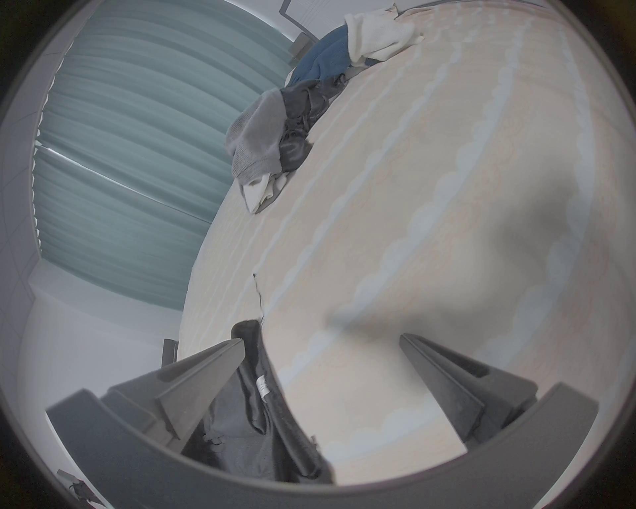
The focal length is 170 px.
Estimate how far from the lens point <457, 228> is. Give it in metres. approx. 0.079 m
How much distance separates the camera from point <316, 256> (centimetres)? approx. 15.9 cm
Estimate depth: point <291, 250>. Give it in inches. approx. 7.6 in
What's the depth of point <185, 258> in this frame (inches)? approx. 63.9 in
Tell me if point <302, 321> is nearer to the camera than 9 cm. no
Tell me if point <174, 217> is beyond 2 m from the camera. no
